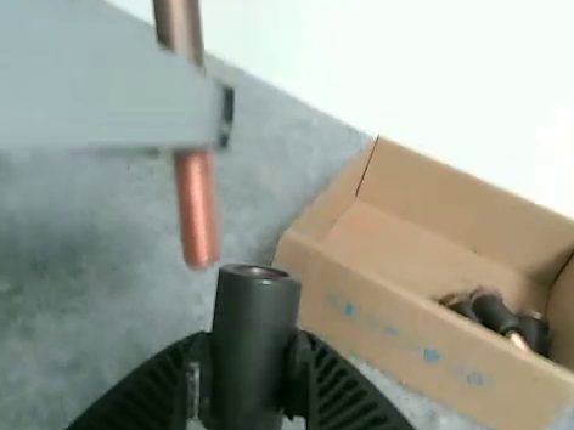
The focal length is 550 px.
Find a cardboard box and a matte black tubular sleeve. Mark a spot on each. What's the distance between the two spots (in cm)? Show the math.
Cardboard box: pixel (406, 231), depth ~ 38.6 cm
Matte black tubular sleeve: pixel (258, 298), depth ~ 10.9 cm
Gap in the image plane ~ 9.7 cm
Depth gap = 38.6 - 10.9 = 27.7 cm
Straight-line distance = sqrt(gap in the image plane**2 + depth gap**2) = sqrt(9.7**2 + 27.7**2) = 29.3 cm
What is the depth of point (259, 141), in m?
0.45
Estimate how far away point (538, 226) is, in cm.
35.6
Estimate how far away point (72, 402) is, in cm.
23.3
